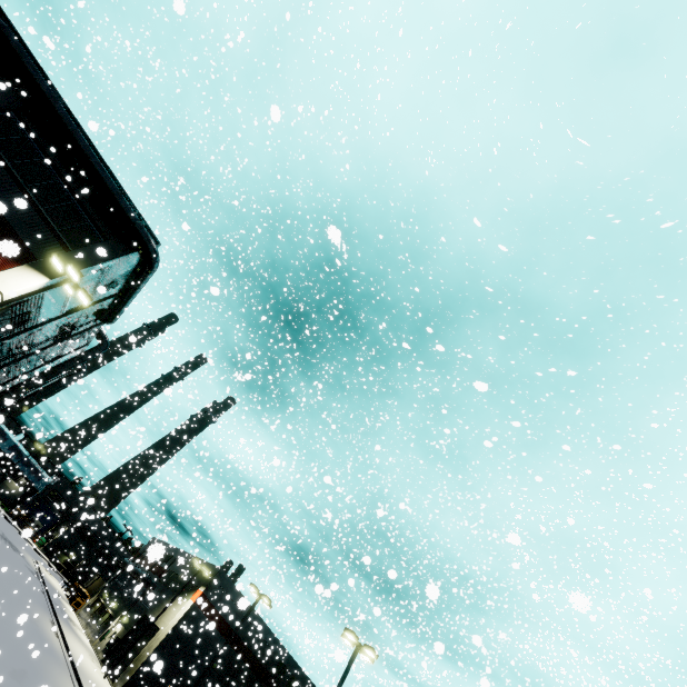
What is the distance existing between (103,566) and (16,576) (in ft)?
192

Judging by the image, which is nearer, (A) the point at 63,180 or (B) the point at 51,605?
(A) the point at 63,180

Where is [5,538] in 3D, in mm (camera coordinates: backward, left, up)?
(-42701, 41469, -23797)

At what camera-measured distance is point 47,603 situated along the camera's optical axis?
33.9 m

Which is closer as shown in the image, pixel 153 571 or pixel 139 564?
pixel 153 571

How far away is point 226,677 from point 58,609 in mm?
17691

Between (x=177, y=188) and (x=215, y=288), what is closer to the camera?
(x=215, y=288)

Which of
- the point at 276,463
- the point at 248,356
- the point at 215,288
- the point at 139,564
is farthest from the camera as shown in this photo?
the point at 139,564

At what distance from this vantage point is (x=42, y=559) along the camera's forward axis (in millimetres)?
61196

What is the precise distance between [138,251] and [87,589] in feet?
204

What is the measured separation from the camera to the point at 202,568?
34762mm

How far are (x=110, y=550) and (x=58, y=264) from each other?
89009 millimetres

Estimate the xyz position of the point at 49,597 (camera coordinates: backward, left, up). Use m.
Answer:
(-35.83, 30.26, -26.00)

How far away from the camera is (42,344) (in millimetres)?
27017

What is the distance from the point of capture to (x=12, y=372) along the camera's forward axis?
99.5 ft

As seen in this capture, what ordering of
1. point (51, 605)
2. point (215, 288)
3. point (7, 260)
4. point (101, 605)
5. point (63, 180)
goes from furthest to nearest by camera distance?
point (101, 605), point (51, 605), point (63, 180), point (7, 260), point (215, 288)

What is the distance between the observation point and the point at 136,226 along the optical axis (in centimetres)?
1837

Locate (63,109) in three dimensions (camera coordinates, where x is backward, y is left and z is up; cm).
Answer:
(-1748, 1385, 1152)

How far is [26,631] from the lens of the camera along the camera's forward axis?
21264 mm

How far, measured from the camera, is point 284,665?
37726 mm

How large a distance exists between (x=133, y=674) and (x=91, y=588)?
114ft

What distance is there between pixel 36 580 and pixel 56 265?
42.6 metres

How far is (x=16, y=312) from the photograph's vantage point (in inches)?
717
